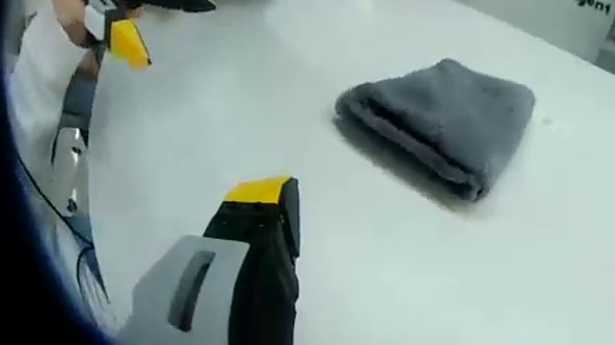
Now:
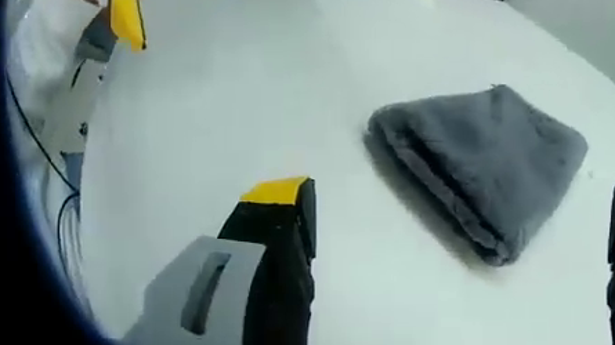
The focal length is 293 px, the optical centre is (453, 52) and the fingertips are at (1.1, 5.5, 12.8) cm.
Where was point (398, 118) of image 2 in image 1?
[360, 93]
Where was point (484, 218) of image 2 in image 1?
[451, 158]
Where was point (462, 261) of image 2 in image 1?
[438, 201]
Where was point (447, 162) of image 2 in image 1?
[409, 119]
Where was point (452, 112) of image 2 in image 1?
[407, 84]
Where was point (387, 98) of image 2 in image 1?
[348, 85]
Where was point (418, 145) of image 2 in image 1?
[381, 112]
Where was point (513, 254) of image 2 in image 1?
[485, 185]
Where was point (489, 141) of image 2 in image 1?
[443, 101]
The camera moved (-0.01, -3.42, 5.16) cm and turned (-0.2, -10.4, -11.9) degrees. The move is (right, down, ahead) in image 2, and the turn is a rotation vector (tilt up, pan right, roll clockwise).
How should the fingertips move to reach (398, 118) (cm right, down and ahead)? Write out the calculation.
Match in image 1: (360, 93)
Lens distortion: small
Corrected for the turn = (360, 93) rotated by (0.2, 10.4, 11.9) degrees = (410, 76)
Disparity in y = 76 - 118 = -42 px
Pixels from centre = 76 - 52 = 24 px
Depth = (focal length * move down - pixels from centre * move ahead) / disparity = (293 * (-3.42) - 24 * 5.16) / (-42) = (-1002.06 - 123.84) / (-42) = -1125.9 / (-42) = 26.8 cm
Right of the camera ≈ -5.1 cm
Down from the camera ≈ 6.2 cm
From the fingertips = (right, down, depth) - fingertips = (-5.1, 6.2, 26.8) - (1.1, 5.5, 12.8) = (-6.2, 0.7, 14.0) cm
If I closed now, would that point be between the fingertips? no
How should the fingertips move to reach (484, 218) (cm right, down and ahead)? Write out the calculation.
Match in image 1: (451, 158)
Lens distortion: too large to triangulate
Depth by eye ≈ 20.7 cm
Right of the camera ≈ 2.5 cm
Down from the camera ≈ 13.4 cm
From the fingertips = (right, down, depth) - fingertips = (2.5, 13.4, 20.7) - (1.1, 5.5, 12.8) = (1.4, 7.9, 7.9) cm
If I closed now, would that point be between the fingertips? no
